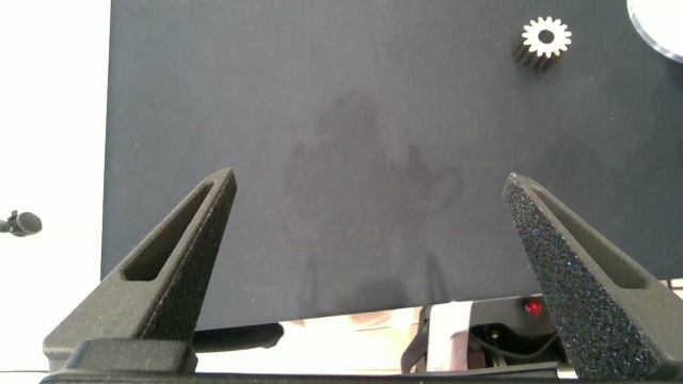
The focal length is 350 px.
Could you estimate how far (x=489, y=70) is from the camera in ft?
1.122

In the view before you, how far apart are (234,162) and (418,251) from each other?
0.197m

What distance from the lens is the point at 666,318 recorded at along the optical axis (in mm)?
70

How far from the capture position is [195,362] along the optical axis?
63 millimetres

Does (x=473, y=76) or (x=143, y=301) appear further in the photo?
(x=473, y=76)

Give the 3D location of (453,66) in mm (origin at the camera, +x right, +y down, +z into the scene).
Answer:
(112, -126, 346)

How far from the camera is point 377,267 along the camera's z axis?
0.313 metres

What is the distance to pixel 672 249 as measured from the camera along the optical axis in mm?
297

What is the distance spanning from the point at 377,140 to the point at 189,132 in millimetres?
191

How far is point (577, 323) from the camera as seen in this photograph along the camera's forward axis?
0.086m

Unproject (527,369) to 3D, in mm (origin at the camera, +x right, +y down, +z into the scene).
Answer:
(167, 159, 306)

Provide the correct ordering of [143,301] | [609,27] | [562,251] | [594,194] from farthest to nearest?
[609,27]
[594,194]
[562,251]
[143,301]

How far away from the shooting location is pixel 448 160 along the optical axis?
1.075ft

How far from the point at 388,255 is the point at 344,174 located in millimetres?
87

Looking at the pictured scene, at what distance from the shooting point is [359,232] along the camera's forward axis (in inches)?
12.64

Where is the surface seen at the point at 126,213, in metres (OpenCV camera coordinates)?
(-0.212, 0.022, 0.339)

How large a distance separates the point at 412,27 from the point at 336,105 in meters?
0.116

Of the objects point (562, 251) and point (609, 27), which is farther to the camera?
point (609, 27)

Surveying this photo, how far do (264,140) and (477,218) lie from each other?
21.7 cm

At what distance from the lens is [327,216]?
326mm

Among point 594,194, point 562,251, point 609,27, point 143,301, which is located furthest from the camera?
point 609,27

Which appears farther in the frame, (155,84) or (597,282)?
(155,84)

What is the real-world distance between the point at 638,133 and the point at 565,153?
7.0cm
